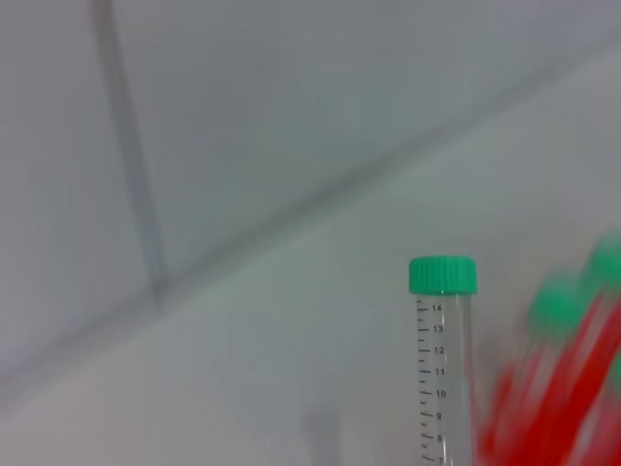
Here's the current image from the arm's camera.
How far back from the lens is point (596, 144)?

I'd say 56.4 centimeters.

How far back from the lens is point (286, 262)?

I'd say 45.7 centimeters.

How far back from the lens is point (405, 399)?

I'd say 37.2 centimeters.

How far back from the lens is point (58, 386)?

I'd say 38.1 centimeters.

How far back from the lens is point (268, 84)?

I'd say 37.4 centimeters.

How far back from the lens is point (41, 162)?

I'd say 31.1 centimeters.

